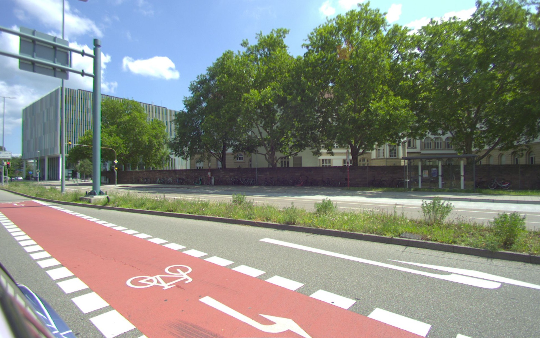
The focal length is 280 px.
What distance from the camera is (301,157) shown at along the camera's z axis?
146ft

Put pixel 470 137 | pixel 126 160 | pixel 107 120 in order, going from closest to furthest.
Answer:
pixel 470 137, pixel 126 160, pixel 107 120

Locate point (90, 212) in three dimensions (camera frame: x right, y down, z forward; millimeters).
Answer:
(-6527, 1609, 10445)

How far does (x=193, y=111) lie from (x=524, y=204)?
33.2 m

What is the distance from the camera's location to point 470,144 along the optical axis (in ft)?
91.8

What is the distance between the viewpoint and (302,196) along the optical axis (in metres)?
21.8

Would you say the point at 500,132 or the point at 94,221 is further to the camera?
the point at 500,132

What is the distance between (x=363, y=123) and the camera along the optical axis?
24.6 m

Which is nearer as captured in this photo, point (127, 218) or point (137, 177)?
point (127, 218)

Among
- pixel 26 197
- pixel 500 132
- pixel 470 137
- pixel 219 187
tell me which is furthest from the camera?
pixel 219 187

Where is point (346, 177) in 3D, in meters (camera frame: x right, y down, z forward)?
(8.77, 1.01, 30.62)

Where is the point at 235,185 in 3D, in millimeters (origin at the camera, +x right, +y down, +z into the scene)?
(-3964, 2252, 36637)

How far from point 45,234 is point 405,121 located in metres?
22.7

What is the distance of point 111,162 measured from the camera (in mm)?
53745

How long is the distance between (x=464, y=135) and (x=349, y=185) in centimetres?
1142

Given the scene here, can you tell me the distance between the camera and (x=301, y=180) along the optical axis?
31.7 meters

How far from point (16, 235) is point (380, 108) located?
23.9 m

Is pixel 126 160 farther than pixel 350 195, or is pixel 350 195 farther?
pixel 126 160

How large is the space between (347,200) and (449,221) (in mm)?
11634

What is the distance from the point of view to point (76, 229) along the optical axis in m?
7.31

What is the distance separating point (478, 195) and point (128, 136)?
1983 inches

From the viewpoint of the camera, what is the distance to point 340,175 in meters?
30.8

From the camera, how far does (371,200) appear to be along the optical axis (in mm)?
17668
